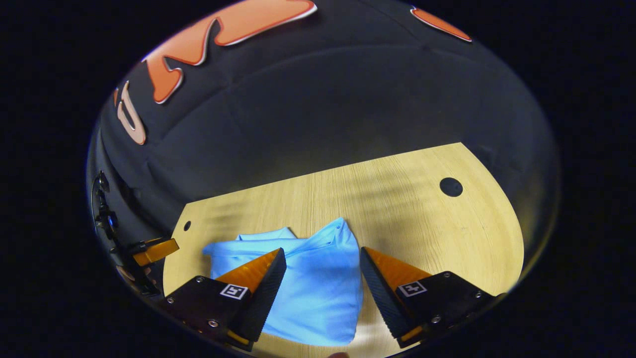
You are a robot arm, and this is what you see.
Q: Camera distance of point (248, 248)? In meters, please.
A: 0.28 m
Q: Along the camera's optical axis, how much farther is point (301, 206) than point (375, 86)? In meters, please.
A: 0.14 m
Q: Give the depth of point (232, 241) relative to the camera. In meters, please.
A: 0.29 m
